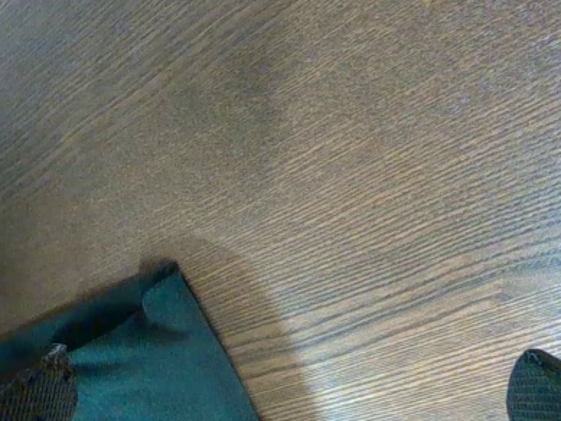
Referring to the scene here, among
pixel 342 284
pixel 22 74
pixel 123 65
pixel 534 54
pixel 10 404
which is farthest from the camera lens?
pixel 22 74

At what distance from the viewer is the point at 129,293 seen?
30.0 centimetres

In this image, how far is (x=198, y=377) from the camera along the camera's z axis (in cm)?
29.0

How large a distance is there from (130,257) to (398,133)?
0.179 meters

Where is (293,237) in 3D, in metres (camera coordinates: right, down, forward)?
(0.007, 0.014, 0.251)

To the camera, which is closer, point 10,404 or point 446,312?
point 10,404

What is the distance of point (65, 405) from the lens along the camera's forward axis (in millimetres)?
94

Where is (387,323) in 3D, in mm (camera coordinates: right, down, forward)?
(55, 58, 241)

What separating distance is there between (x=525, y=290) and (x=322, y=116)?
126 mm

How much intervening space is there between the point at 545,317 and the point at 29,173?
1.032 feet

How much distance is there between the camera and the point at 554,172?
0.654 ft

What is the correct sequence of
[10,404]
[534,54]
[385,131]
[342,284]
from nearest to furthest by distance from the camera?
[10,404] → [534,54] → [385,131] → [342,284]

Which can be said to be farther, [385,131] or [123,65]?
[123,65]

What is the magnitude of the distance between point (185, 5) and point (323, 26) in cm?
7.9

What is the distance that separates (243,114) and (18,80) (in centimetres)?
16.2

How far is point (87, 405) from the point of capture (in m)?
0.332

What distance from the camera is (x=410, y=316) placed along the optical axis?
0.772 feet

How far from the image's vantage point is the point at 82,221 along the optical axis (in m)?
0.303

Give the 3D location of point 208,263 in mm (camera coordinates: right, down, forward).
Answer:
(-41, 30, 274)

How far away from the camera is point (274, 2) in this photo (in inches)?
9.07

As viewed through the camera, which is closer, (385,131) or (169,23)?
(385,131)

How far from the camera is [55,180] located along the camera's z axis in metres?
0.306
